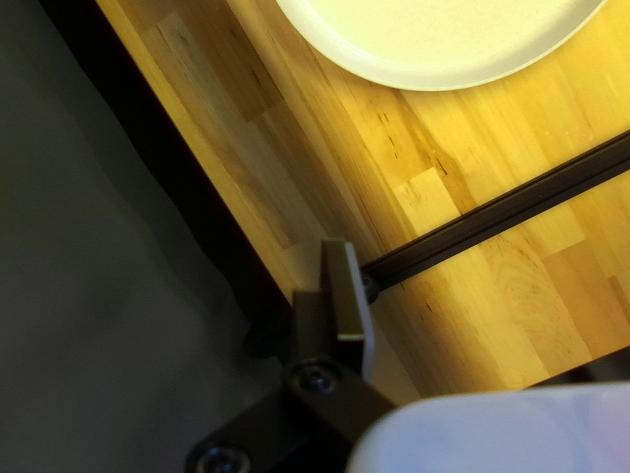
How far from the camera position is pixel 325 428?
0.094 metres

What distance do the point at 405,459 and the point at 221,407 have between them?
47.6cm

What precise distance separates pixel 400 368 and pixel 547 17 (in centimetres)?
28.4

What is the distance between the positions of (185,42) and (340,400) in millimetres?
406

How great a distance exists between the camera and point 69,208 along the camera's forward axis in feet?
1.573

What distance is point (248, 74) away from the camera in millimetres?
454

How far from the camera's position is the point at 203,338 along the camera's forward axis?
0.555 metres

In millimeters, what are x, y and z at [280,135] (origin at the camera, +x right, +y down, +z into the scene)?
(-27, -77, 465)

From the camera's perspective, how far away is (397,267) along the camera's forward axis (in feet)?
1.585

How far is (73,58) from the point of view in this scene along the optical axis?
1.962 feet

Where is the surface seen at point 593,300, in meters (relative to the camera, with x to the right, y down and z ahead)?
(0.213, 0.050, 0.481)

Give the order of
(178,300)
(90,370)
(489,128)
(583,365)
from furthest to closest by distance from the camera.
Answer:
(178,300) > (583,365) > (489,128) > (90,370)

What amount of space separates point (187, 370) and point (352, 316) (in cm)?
42.2

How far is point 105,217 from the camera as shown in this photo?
520 mm

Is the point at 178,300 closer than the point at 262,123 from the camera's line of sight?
No

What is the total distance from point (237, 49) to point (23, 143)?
0.185m

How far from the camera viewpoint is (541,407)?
0.078 metres

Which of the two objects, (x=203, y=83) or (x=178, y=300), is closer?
(x=203, y=83)

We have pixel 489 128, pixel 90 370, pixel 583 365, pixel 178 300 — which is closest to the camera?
pixel 90 370

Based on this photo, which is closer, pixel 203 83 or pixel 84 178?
pixel 203 83

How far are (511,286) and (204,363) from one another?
0.267 meters

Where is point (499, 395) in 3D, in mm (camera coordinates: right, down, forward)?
(24, 21, 80)

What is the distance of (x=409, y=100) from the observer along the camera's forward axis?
1.473 feet
